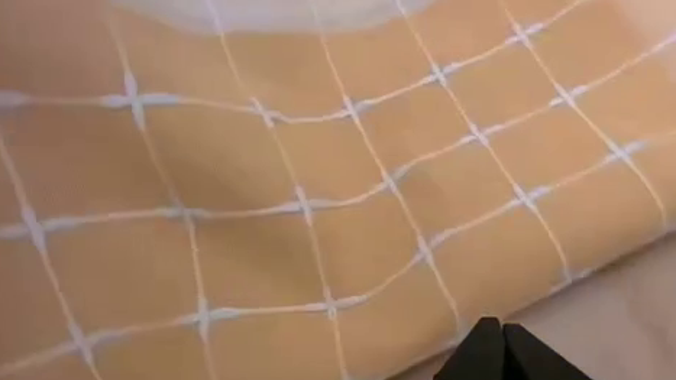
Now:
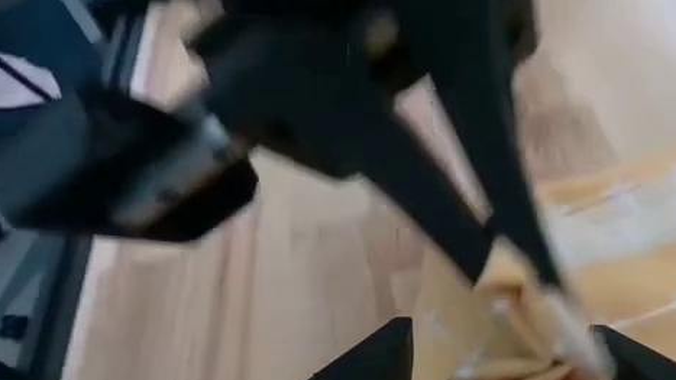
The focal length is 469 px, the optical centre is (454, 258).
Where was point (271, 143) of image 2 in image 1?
moved
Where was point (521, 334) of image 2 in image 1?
moved
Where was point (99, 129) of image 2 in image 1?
moved
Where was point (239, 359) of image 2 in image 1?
out of view
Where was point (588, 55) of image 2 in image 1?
out of view
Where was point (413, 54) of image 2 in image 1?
moved
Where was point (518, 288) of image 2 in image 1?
moved
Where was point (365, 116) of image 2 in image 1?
moved
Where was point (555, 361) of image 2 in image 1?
moved
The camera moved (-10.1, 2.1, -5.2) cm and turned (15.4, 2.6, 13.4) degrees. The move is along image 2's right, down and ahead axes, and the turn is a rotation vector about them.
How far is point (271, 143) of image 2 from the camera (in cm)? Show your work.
Same point in image 1: it moved, so can't triangulate
Depth by eye: about 10.9 cm
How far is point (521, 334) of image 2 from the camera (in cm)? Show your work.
Same point in image 1: it moved, so can't triangulate
Depth by eye: about 9.1 cm
